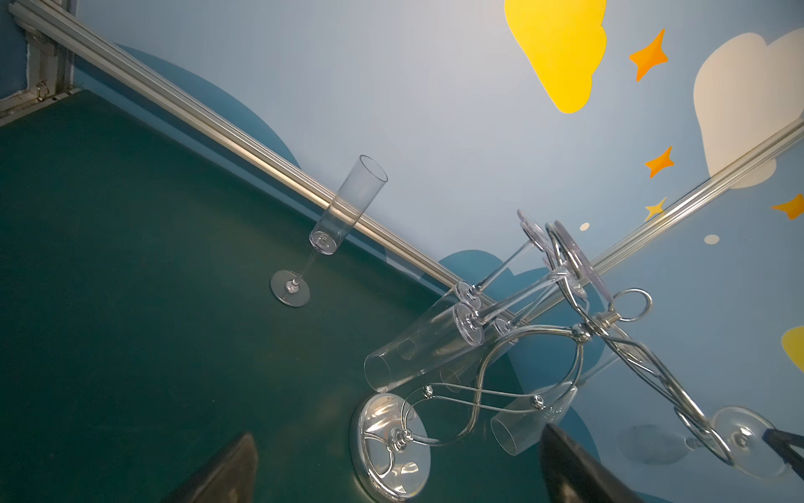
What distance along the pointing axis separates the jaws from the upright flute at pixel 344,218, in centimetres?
Approximately 32 centimetres
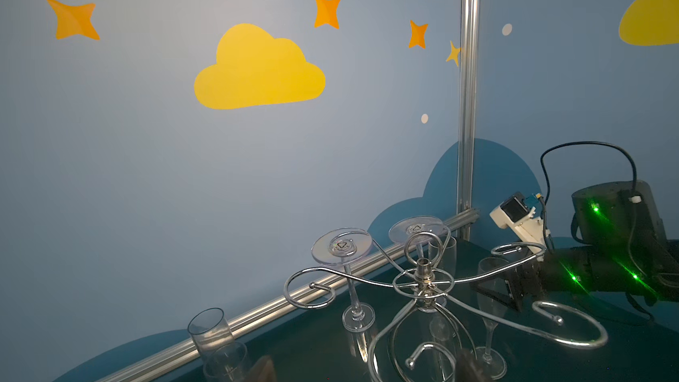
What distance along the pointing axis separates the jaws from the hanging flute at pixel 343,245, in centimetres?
Approximately 20 centimetres
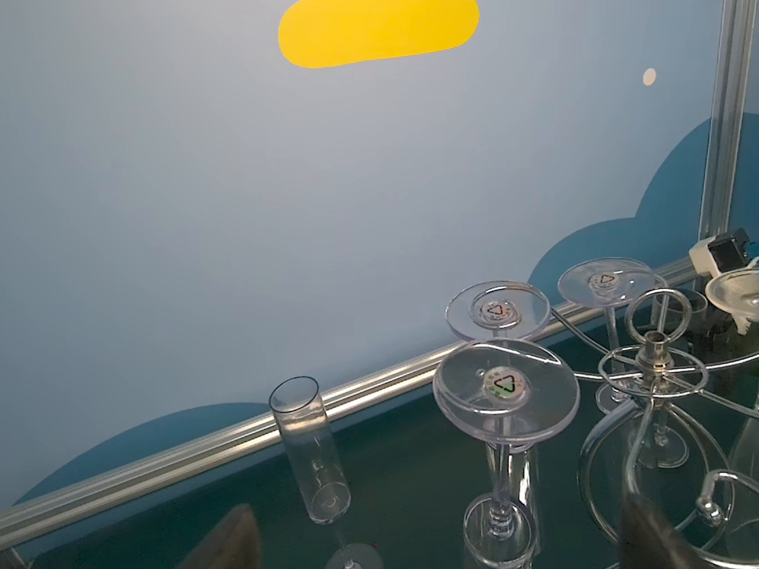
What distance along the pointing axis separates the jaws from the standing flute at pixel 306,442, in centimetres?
Approximately 25 centimetres
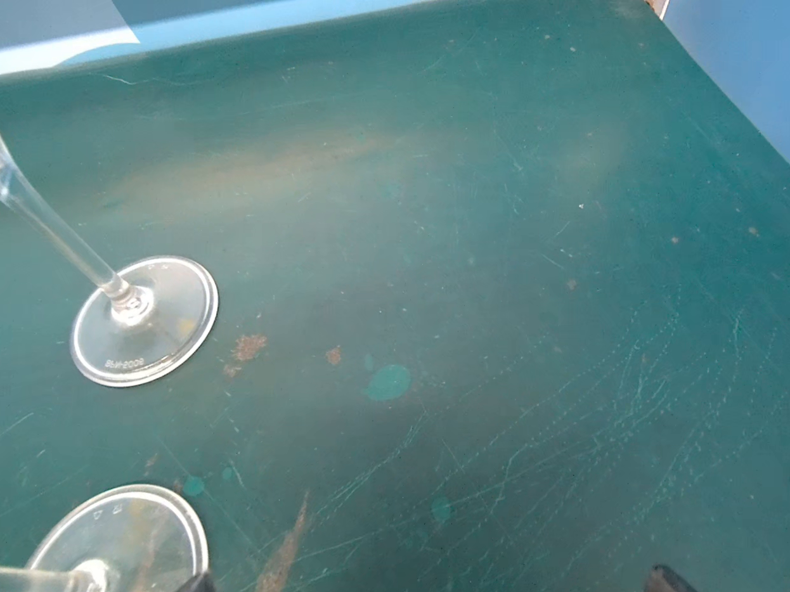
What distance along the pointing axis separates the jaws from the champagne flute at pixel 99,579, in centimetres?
Approximately 4 centimetres
